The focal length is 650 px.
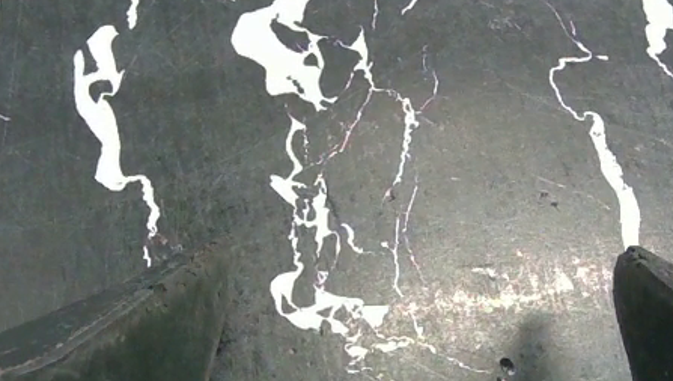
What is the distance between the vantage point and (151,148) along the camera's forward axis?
19.2cm

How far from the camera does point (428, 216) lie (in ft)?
0.603

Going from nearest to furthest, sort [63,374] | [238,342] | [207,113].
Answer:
[63,374], [238,342], [207,113]

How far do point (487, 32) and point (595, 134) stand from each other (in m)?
0.048

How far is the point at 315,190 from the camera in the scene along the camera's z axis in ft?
0.613

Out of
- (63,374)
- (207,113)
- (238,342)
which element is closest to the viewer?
(63,374)

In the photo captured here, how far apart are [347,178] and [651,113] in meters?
0.098

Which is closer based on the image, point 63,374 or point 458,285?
point 63,374

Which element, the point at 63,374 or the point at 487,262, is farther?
the point at 487,262

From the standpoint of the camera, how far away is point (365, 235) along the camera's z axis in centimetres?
18.2

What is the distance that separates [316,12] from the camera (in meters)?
0.207

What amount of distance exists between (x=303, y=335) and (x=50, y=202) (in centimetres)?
7.7

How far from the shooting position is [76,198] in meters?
0.187

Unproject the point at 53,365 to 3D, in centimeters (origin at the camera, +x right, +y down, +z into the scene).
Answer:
(-3.5, 2.2, 8.7)

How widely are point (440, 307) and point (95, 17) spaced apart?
0.134 meters

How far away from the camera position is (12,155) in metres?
0.191

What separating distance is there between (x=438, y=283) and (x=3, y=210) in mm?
118

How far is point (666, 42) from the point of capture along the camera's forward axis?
20.3 centimetres

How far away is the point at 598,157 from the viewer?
0.621 ft

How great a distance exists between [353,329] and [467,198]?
49 mm

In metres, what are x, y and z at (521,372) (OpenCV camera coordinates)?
(0.049, 0.049, 0.169)

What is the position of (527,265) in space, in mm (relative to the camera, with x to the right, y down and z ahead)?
(54, 21, 179)

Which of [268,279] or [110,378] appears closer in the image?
[110,378]
